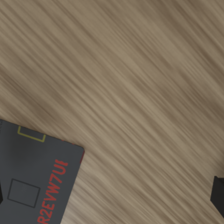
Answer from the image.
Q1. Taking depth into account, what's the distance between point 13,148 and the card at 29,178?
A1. 20 mm

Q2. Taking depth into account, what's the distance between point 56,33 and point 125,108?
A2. 50 mm

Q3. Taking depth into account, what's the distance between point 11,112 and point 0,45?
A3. 34 mm

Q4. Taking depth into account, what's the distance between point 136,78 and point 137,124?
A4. 23 mm

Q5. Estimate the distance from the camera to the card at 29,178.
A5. 106 mm

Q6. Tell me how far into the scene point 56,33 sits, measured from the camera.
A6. 87 mm

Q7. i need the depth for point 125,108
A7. 95 mm

